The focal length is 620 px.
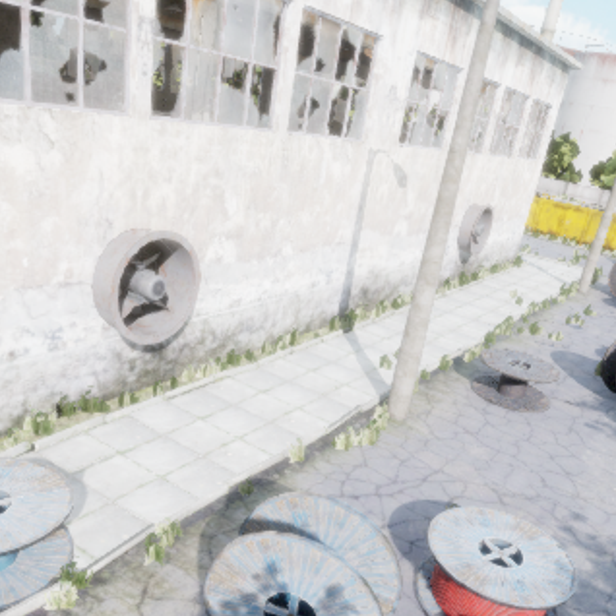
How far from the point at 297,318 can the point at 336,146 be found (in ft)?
15.4

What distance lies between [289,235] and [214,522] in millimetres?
8584

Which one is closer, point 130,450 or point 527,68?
point 130,450

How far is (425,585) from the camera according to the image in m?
8.55

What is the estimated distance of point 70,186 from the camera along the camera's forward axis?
10.6 m

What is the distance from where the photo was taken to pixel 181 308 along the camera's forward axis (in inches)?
506

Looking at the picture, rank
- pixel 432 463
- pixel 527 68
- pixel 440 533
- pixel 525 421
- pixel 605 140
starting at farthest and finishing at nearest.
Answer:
pixel 605 140, pixel 527 68, pixel 525 421, pixel 432 463, pixel 440 533

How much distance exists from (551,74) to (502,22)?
7776 mm

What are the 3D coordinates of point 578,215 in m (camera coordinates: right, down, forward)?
(19.73, -6.48, 45.52)

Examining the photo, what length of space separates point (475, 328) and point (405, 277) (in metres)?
3.27

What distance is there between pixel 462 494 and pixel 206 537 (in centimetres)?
487

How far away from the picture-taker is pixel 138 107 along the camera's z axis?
447 inches

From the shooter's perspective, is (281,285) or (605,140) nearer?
(281,285)

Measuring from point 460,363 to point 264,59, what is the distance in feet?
96.6

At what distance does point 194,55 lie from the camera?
1614 centimetres

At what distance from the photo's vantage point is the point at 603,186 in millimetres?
55843

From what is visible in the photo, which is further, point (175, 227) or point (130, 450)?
point (175, 227)

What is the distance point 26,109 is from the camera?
971cm

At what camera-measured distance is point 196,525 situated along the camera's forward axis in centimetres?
919

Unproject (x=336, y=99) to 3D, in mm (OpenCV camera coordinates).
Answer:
(1793, -12431, 39508)

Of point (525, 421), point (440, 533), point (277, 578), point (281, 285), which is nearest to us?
point (277, 578)

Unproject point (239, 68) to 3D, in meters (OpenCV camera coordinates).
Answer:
(-5.00, -17.43, 48.70)

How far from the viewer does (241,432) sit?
39.7ft
